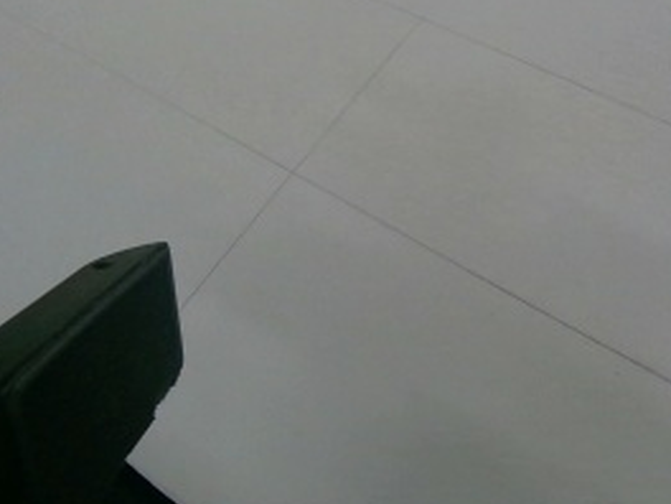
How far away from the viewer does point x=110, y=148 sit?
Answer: Approx. 23.2 centimeters.
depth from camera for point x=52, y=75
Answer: Approx. 25.4 centimeters.
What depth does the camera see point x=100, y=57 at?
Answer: Approx. 25.4 centimeters.
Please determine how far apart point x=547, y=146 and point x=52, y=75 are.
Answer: Approx. 21.4 centimeters.
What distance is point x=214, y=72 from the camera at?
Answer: Approx. 24.1 centimeters.
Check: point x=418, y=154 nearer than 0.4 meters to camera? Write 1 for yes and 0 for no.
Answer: 1
